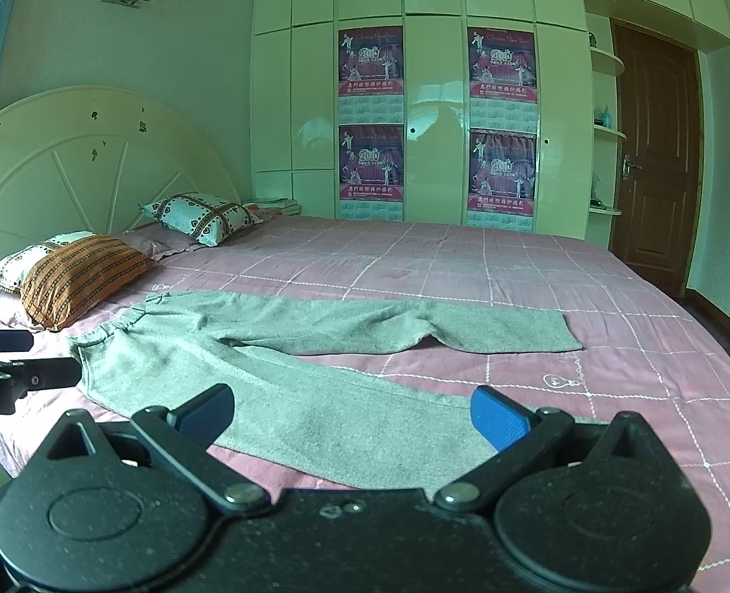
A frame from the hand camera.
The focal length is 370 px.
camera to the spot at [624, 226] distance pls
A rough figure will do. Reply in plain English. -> From where the picture was taken, the spot at [624, 226] is about 7 ft away.
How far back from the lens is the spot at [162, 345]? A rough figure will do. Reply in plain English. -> From the lens, the spot at [162, 345] is about 2 ft away.
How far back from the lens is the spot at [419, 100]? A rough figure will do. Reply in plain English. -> The depth of the spot at [419, 100] is 6 ft.
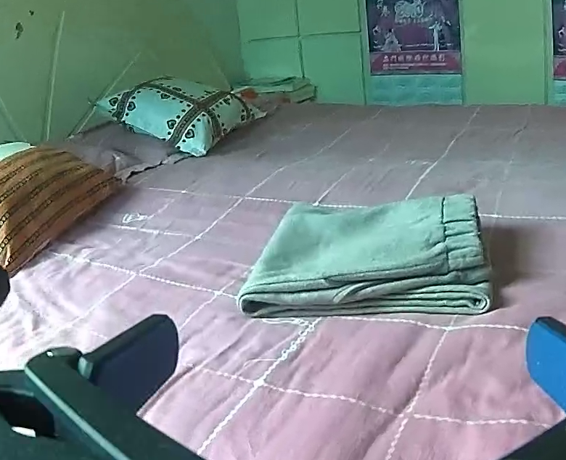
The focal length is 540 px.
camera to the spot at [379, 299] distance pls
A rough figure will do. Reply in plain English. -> From where the picture was taken, the spot at [379, 299] is about 2 ft away.
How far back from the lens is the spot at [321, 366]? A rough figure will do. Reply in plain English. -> From the lens, the spot at [321, 366] is about 2 ft away.
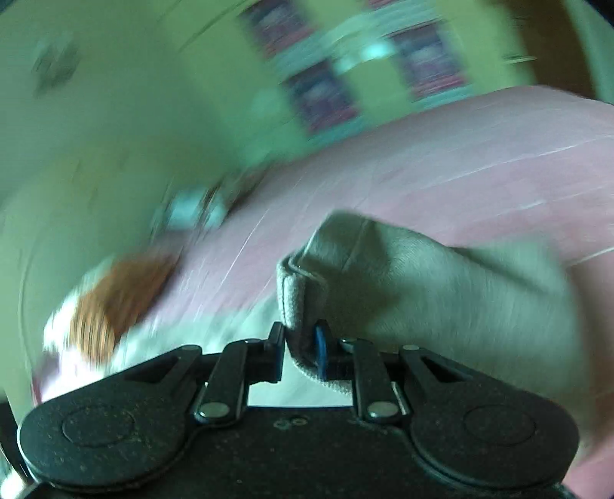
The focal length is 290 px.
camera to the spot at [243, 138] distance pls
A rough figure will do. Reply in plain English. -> From where the picture was taken, the spot at [243, 138] is about 6 ft away.
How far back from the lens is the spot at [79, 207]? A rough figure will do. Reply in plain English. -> From the lens, the spot at [79, 207] is about 3 ft away.
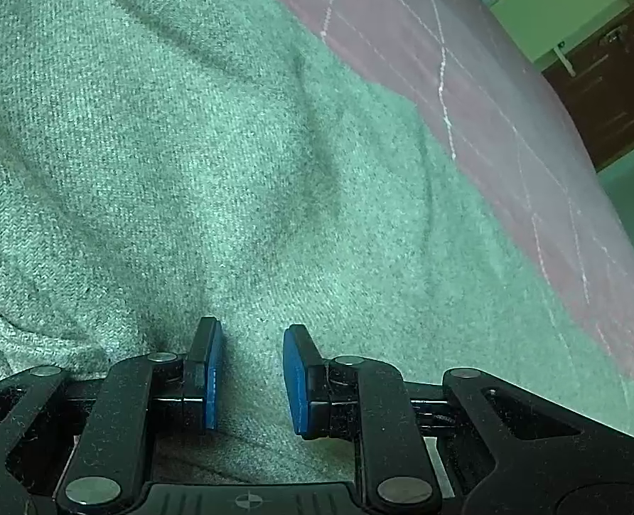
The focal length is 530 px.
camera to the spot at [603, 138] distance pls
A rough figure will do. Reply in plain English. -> From where the picture was taken, the spot at [603, 138] is about 9 ft away.
